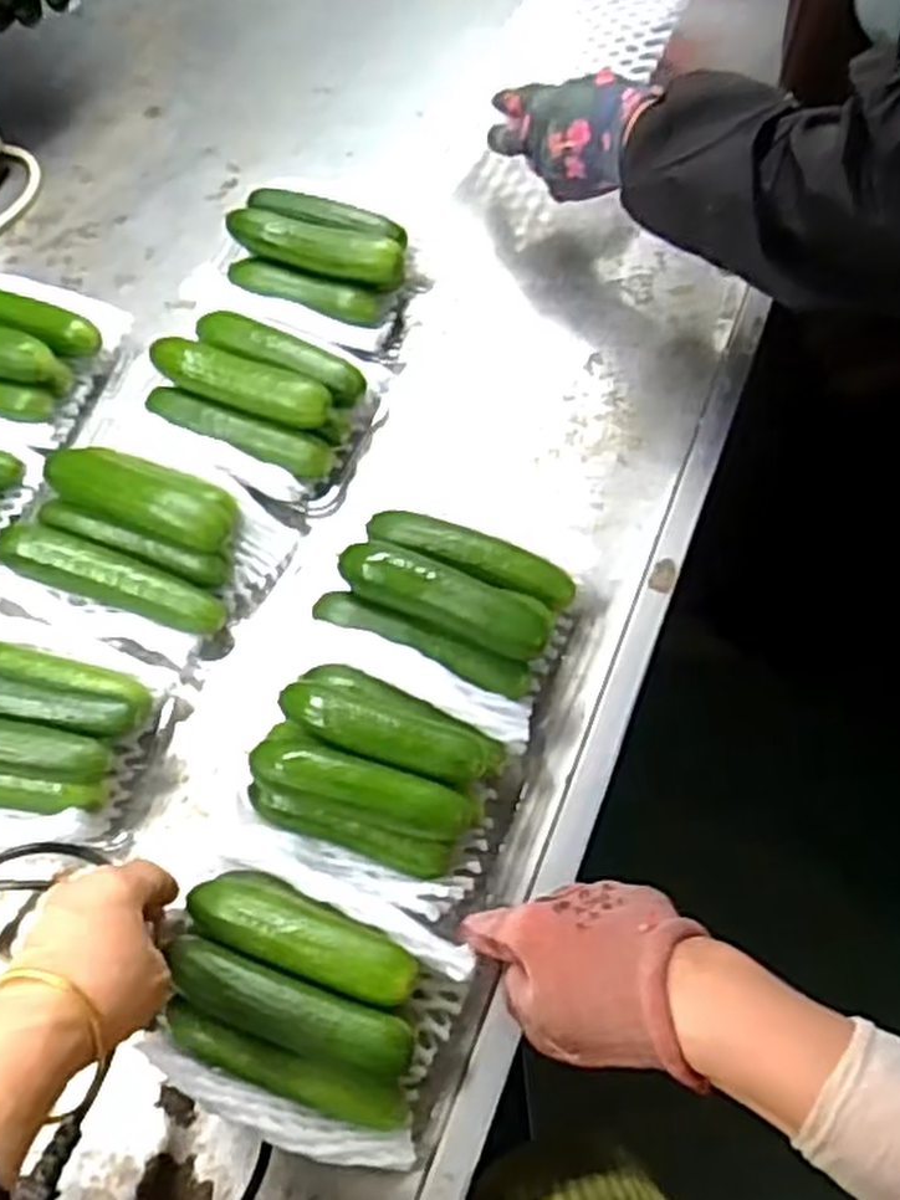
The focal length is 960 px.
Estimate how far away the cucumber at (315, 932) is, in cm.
47.9
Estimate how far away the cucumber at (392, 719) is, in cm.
52.2
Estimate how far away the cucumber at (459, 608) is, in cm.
55.1
